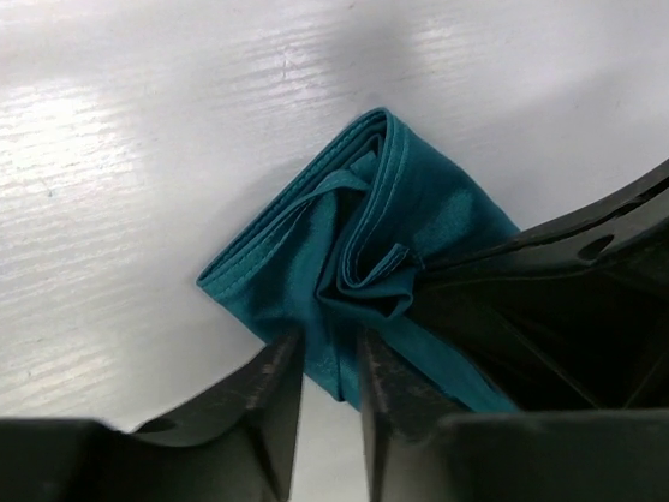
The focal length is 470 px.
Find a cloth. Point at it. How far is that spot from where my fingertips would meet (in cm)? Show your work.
Where the fingertips would meet: pixel (329, 335), depth ≈ 14.9 cm
Cloth: pixel (329, 260), depth ≈ 15.5 cm
Forward = object depth - fingertip depth = 15.5 - 14.9 = 0.6 cm
Right of the fingertips ≈ 0.0 cm
Down from the fingertips ≈ -2.4 cm
Straight-line distance = √(forward² + right² + down²) = √(0.6² + 0.0² + (-2.4)²) = 2.5 cm
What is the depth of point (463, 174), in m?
0.17
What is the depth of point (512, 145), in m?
0.18
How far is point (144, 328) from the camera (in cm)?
15.5
